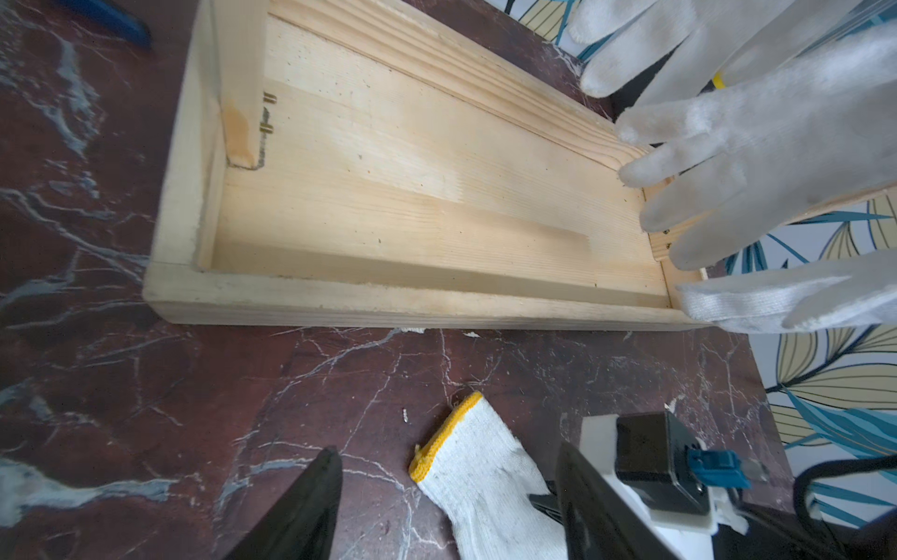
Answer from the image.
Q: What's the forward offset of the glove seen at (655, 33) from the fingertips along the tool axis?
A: The gripper's remaining advance to be level with the glove seen at (655, 33) is 7.3 inches.
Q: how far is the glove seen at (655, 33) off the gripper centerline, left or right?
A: In the left-right direction, the glove seen at (655, 33) is displaced from the claw by 5.3 inches to the right.
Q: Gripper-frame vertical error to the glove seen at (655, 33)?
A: According to the wrist camera, the glove seen at (655, 33) sits relative to the claw's center line at 5.1 inches up.
